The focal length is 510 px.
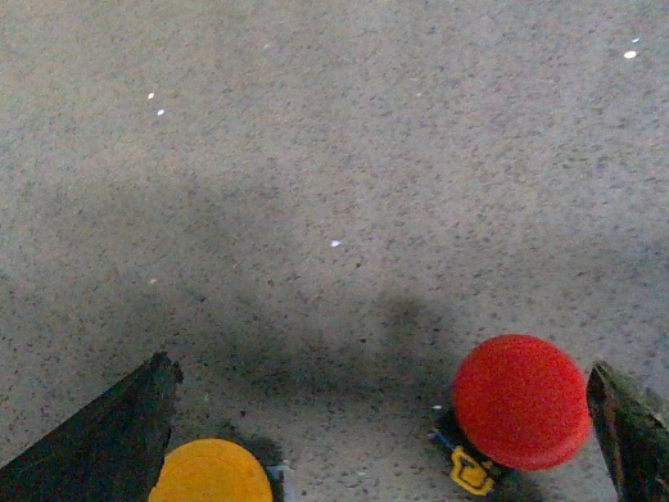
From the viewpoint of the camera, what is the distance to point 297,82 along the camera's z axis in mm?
333

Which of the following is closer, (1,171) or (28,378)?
(28,378)

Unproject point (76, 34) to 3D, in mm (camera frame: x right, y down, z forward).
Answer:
(-197, -166, 392)

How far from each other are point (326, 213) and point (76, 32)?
27.1cm

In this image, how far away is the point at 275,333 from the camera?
239 millimetres

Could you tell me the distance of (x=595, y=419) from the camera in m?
0.097

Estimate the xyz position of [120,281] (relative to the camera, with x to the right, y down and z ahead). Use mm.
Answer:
(-112, 16, 265)

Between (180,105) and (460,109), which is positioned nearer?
(460,109)

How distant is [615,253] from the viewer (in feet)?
0.790

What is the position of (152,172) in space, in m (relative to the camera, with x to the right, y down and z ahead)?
(-0.108, -0.046, 0.305)

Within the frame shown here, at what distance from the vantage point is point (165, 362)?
0.095 m

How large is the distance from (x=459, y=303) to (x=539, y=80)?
6.32 inches

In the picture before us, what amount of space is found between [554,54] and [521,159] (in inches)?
3.66

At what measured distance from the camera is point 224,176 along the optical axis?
0.974 feet

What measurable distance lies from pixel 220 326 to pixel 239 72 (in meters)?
0.186

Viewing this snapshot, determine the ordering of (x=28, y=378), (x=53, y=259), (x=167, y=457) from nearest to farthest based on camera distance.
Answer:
(x=167, y=457) < (x=28, y=378) < (x=53, y=259)

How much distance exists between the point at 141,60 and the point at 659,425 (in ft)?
1.242

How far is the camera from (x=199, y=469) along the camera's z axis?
0.459 ft

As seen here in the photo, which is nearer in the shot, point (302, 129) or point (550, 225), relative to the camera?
point (550, 225)

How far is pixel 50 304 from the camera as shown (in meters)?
0.262

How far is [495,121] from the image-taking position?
296mm

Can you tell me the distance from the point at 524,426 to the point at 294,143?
21.5cm

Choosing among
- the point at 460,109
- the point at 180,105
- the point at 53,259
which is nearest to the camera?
the point at 53,259
